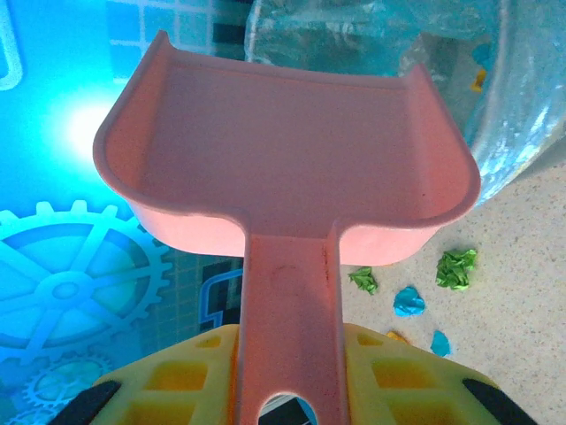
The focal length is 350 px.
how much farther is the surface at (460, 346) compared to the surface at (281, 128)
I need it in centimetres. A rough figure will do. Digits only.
36

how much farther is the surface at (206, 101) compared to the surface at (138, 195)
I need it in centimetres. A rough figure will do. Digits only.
7

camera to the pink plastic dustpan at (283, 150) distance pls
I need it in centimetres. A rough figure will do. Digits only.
16

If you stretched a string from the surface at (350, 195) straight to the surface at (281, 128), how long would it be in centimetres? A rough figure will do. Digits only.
5

